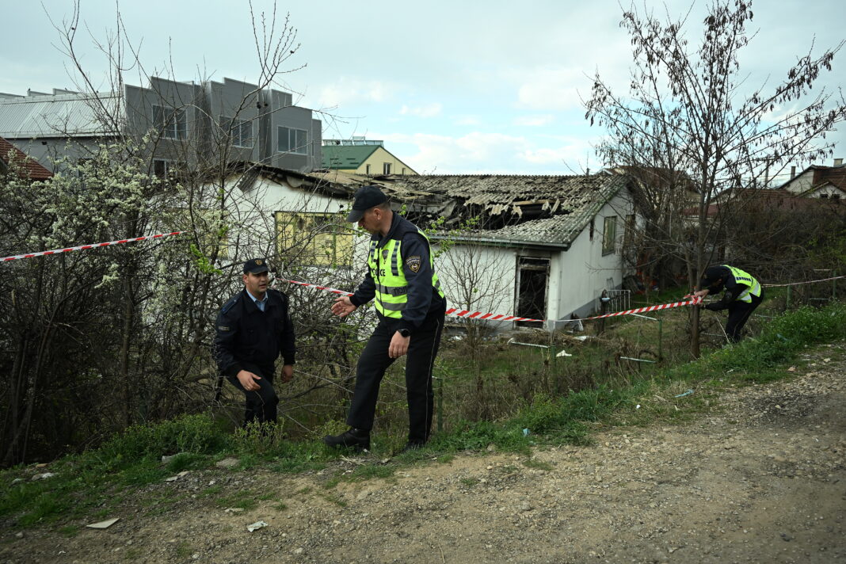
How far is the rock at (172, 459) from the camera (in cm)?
425.0
